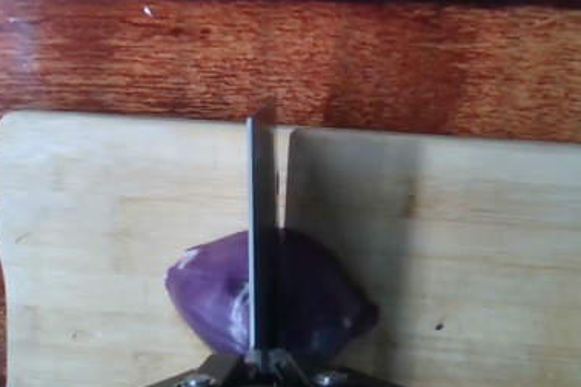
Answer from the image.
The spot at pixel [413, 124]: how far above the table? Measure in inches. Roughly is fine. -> 0 inches
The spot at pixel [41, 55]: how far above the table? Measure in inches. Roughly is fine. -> 0 inches
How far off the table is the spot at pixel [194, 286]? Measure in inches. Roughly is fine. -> 2 inches
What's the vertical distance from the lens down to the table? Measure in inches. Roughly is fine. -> 14 inches
